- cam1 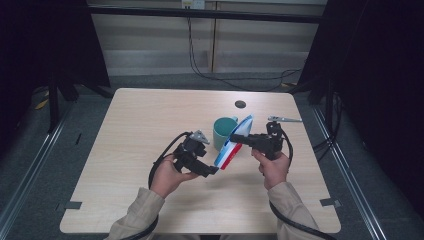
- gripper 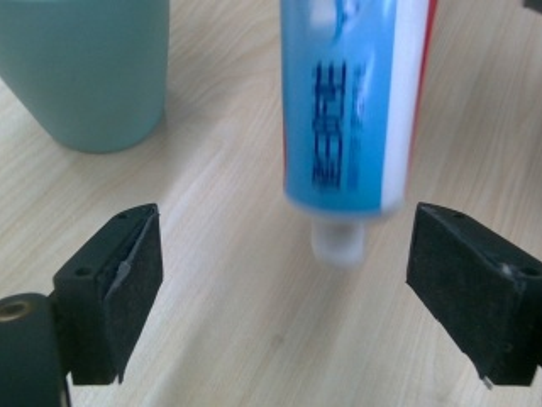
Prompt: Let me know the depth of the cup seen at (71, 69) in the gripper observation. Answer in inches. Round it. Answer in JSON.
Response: {"estimate_in": 5}

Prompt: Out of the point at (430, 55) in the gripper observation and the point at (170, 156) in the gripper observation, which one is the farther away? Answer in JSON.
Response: {"estimate": "point at (430, 55) in the gripper observation"}

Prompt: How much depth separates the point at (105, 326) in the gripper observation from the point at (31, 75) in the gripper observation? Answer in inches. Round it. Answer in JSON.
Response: {"estimate_in": 3}

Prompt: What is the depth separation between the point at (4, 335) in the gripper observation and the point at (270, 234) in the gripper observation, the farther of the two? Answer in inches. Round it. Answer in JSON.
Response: {"estimate_in": 6}

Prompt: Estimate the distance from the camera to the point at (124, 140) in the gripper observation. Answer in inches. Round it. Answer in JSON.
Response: {"estimate_in": 8}

